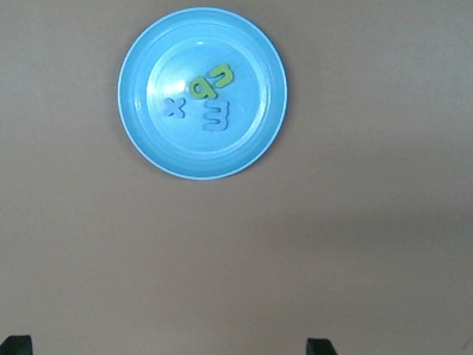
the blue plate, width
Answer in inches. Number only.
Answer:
7.8
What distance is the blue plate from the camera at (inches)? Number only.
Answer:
21.7
